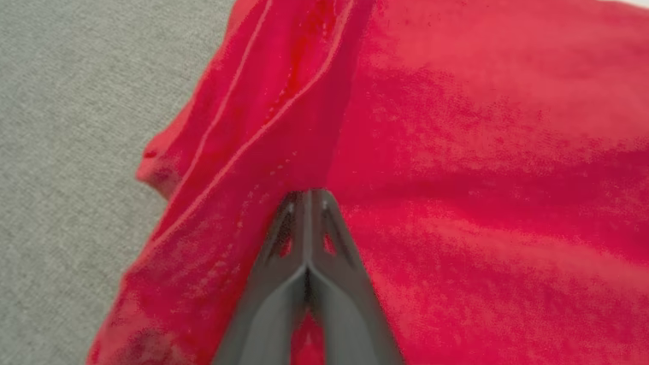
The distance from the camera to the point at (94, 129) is 0.153 m.
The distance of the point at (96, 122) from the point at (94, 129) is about 0.004 m.
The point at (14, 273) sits 0.122 m from the camera.
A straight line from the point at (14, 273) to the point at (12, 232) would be 0.016 m long.
